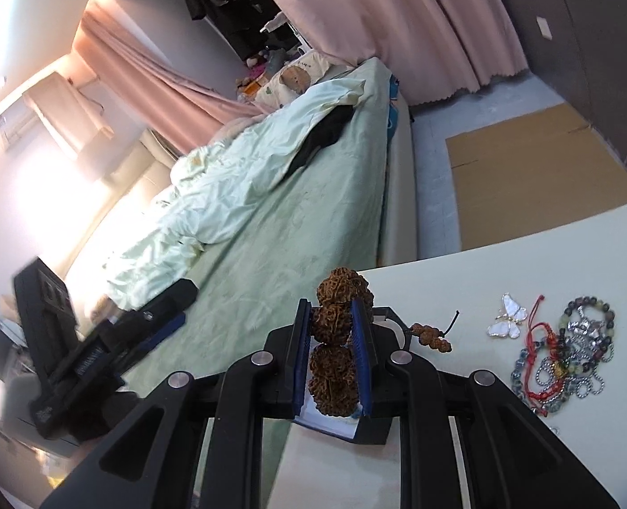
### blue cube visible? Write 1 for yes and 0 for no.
0

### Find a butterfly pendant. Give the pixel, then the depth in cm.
x=509, y=315, 19 cm

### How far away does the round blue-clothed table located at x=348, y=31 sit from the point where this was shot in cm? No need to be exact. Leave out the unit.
not visible

